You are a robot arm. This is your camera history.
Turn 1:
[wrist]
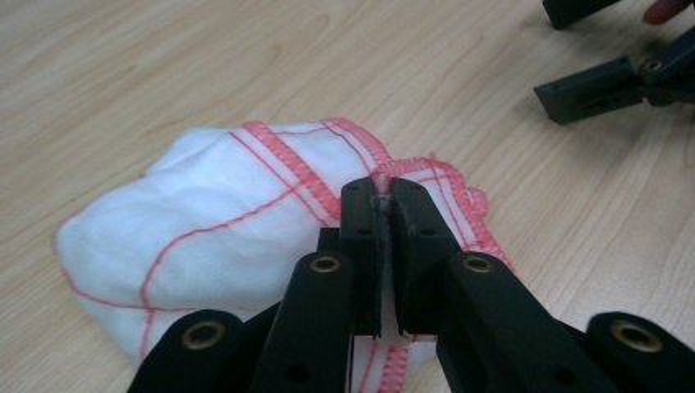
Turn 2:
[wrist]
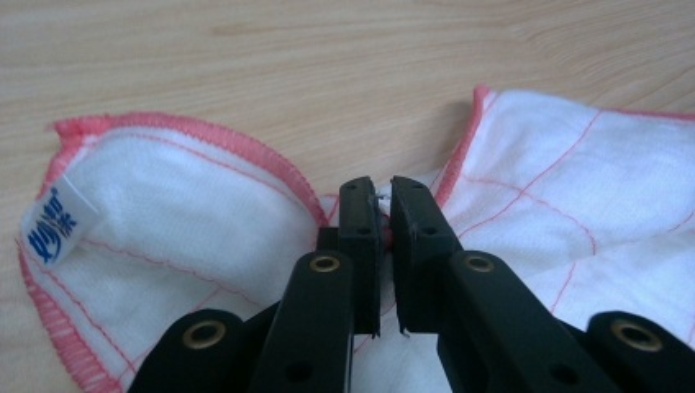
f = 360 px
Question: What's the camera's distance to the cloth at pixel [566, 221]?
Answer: ~144 millimeters.

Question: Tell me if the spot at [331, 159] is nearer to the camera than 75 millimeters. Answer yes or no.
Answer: No.

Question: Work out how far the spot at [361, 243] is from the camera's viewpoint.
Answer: ~79 millimeters.

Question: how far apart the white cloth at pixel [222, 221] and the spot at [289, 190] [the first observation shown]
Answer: ~27 millimeters.

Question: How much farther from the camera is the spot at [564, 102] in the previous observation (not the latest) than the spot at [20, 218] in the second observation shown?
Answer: 63 millimeters.

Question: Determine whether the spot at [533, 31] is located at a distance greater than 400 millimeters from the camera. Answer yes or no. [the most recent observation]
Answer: No.

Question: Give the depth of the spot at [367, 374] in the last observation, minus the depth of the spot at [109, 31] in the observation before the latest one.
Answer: -156 millimeters.

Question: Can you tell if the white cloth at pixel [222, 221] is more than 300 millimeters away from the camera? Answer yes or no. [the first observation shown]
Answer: No.

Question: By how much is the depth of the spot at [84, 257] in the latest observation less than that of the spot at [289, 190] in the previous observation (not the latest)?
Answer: 43 millimeters.

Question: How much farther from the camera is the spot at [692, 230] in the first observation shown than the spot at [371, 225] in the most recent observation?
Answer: 73 millimeters.

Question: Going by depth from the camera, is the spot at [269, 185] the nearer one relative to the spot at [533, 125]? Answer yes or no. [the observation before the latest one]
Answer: Yes.

